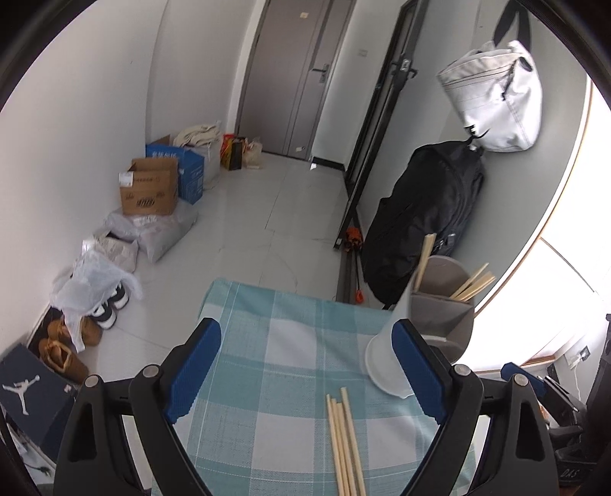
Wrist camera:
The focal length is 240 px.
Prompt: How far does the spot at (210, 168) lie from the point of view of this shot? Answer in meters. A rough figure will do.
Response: 1.32 meters

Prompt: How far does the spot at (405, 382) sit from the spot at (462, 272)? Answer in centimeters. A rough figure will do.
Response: 16 centimeters

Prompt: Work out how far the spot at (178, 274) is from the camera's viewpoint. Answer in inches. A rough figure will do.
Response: 34 inches

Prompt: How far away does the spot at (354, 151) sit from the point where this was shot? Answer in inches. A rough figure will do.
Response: 79 inches

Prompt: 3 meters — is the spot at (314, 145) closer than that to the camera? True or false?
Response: true

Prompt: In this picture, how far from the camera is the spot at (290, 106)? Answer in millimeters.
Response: 1992 millimeters

